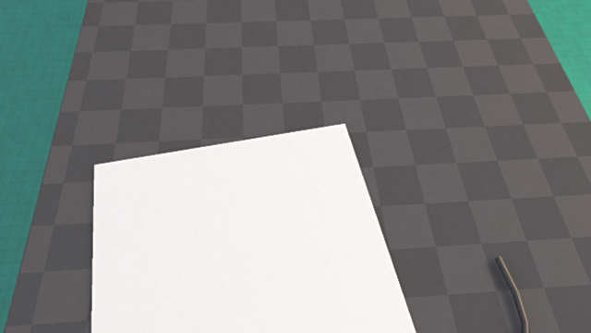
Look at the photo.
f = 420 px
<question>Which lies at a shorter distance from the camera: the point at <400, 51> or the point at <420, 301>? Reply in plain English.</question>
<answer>Of the point at <400, 51> and the point at <420, 301>, the shallower in depth is the point at <420, 301>.</answer>
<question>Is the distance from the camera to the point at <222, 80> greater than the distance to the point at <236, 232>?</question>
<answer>yes</answer>
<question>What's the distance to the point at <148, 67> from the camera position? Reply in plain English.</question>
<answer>From the lens, the point at <148, 67> is about 43.1 centimetres away.</answer>
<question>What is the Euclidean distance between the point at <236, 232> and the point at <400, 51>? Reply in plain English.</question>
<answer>Going straight from the point at <236, 232> to the point at <400, 51> covers 26.3 centimetres.</answer>
